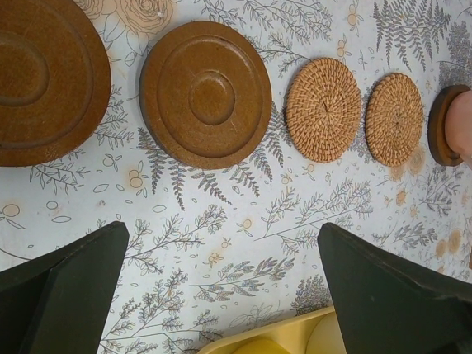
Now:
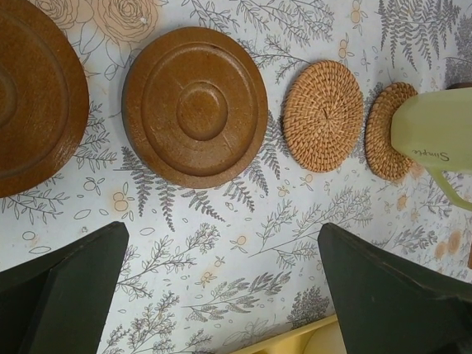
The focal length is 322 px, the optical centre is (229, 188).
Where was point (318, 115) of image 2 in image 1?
[319, 108]
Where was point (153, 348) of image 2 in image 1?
[163, 324]
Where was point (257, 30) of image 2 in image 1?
[261, 27]
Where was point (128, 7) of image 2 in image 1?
[147, 2]
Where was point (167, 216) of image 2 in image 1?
[178, 195]
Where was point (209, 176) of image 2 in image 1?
[217, 158]
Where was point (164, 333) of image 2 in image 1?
[173, 310]
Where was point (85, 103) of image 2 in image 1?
[107, 85]
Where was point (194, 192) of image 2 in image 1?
[203, 174]
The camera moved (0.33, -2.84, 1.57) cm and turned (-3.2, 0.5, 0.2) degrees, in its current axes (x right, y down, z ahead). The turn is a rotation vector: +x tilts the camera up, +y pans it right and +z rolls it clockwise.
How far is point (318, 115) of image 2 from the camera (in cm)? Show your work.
Match in image 1: (319, 108)
Lens distortion: small
With the camera's turn undone = (319, 108) rotated by (3.2, -0.5, -0.2) degrees = (317, 89)
Shift in y = 89 - 115 = -26 px
Pixels from centre = 89 - 188 = -99 px
Depth = (focal length × move down - pixels from centre × move ahead) / shift = (322 × (-2.84) - (-99) × 1.57) / (-26) = (-914.48 - (-155.43)) / (-26) = -759.05 / (-26) = 29.2 cm
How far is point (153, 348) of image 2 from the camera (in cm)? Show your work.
Match in image 1: (163, 324)
Lens distortion: small
With the camera's turn undone = (163, 324) rotated by (3.2, -0.5, -0.2) degrees = (162, 304)
Shift in y = 304 - 348 = -44 px
Pixels from centre = 304 - 188 = 116 px
Depth = (focal length × move down - pixels from centre × move ahead) / shift = (322 × (-2.84) - 116 × 1.57) / (-44) = (-914.48 - 182.12) / (-44) = -1096.6 / (-44) = 24.9 cm
